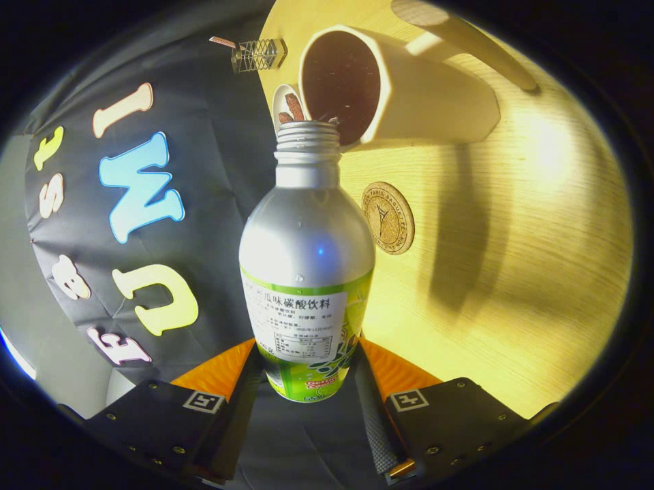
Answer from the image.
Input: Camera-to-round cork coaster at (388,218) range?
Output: approx. 24.3 centimeters
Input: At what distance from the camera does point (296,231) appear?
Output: approx. 7.7 centimeters
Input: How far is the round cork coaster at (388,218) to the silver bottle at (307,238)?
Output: approx. 18.5 centimeters
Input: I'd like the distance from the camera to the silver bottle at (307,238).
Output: approx. 7.6 centimeters
